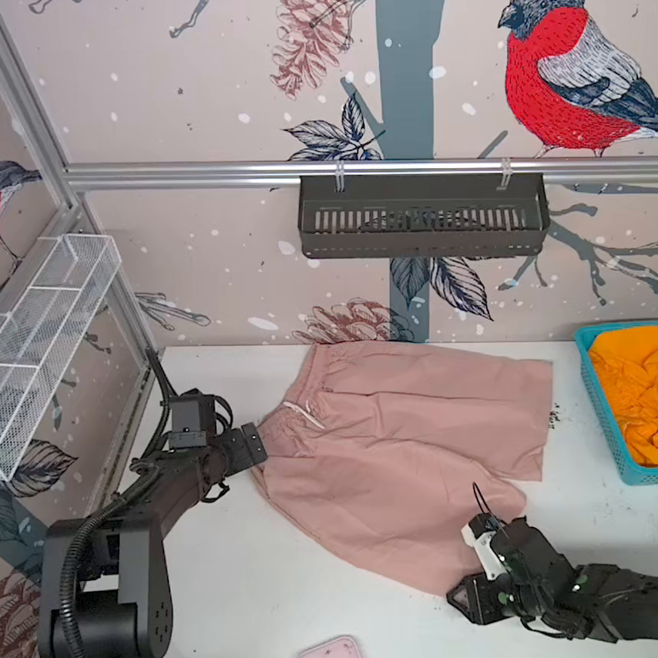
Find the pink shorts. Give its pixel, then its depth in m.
(395, 464), 1.024 m
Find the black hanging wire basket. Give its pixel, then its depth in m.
(341, 216), 0.952 m
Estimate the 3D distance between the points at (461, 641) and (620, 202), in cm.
79.9
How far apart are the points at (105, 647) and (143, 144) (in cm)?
78.8
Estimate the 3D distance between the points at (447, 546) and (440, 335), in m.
0.521
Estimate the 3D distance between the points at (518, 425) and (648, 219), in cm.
45.1
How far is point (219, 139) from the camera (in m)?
0.922
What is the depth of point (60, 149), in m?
0.911
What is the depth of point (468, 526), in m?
0.833
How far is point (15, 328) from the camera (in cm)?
79.1
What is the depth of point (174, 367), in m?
1.207
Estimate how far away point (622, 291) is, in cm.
116.4
